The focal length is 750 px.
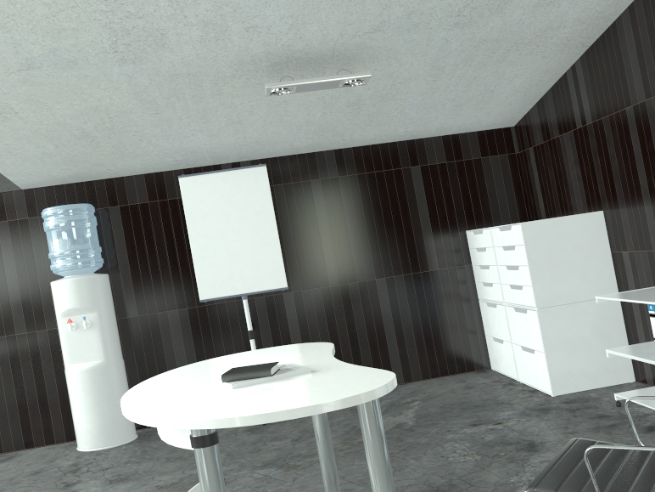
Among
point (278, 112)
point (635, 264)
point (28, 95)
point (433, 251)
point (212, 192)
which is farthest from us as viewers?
point (433, 251)

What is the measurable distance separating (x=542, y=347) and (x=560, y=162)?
4.77 ft

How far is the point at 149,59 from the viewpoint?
13.2 feet

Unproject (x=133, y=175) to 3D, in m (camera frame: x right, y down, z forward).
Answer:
(-1.54, -0.56, 6.01)

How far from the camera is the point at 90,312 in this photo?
5.52 m

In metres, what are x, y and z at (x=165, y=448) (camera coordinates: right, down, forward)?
(-1.11, 1.39, 5.24)

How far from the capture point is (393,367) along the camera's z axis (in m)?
6.19

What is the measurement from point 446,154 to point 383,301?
52.7 inches

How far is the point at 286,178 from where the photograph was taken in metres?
6.13

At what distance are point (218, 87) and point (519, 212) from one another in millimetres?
2972

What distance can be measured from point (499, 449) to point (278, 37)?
249 cm

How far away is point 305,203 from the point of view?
6.14m

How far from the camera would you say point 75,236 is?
5.52m

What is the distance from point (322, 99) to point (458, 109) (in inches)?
47.7

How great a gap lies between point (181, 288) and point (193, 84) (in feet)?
6.81

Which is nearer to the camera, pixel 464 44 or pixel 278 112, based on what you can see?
pixel 464 44

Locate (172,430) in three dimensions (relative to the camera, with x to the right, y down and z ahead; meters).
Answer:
(-0.51, 0.61, 2.51)

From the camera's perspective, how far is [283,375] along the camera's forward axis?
2717mm

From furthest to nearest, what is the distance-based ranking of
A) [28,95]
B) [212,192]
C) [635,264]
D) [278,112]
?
[212,192]
[278,112]
[635,264]
[28,95]

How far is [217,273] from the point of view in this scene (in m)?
5.67

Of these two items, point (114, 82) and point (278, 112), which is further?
point (278, 112)

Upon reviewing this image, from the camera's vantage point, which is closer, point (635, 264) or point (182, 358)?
point (635, 264)

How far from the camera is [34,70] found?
394 centimetres
